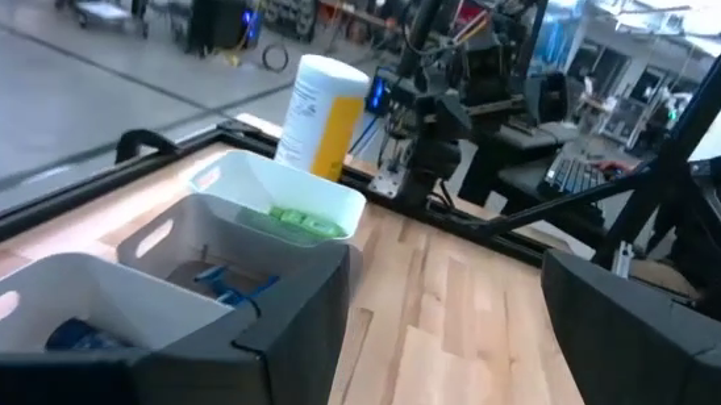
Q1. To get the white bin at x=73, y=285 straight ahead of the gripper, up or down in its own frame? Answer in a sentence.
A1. To aim directly at the white bin at x=73, y=285, the end effector must shift, in its own frame, down.

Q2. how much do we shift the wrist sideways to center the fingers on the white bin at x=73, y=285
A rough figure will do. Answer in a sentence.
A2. In the left-right direction, the white bin at x=73, y=285 is displaced from the claw by 27 cm to the left.

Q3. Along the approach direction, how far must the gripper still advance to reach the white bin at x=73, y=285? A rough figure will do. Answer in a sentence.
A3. The white bin at x=73, y=285 lies ahead of the gripper tips, along the gripper axis, by 18 cm.

